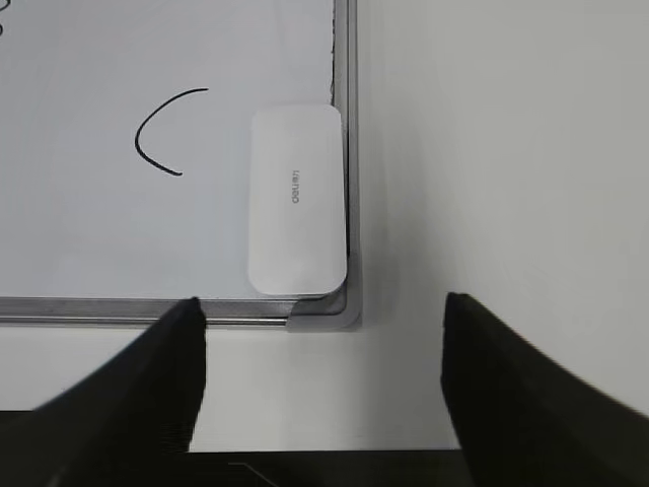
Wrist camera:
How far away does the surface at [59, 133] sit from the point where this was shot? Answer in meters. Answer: 0.373 meters
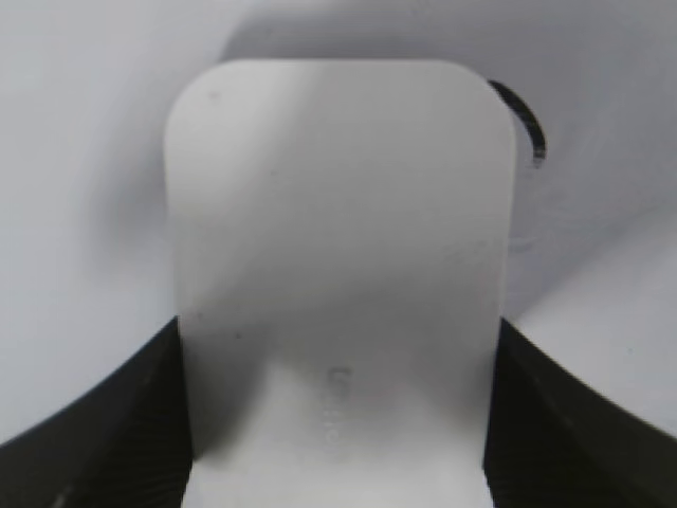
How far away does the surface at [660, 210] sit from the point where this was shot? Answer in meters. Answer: 0.129 meters
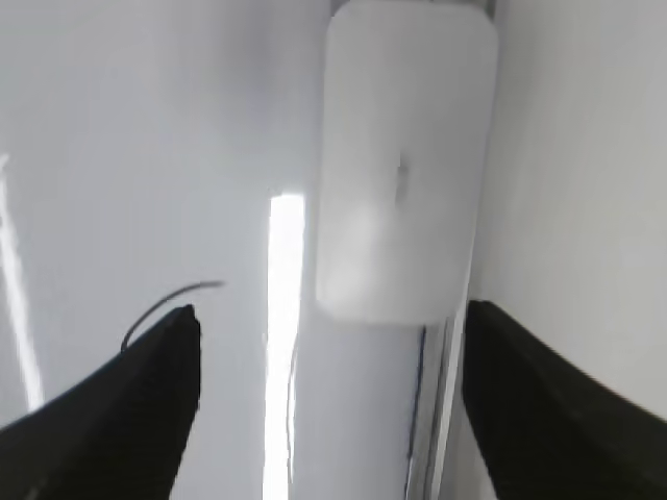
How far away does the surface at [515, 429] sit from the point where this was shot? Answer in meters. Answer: 0.091 meters
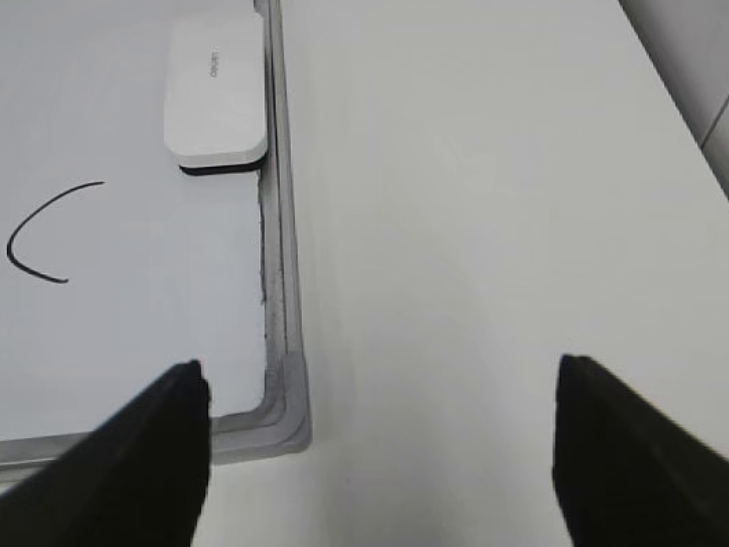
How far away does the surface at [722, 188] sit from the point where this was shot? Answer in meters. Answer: 0.455 meters
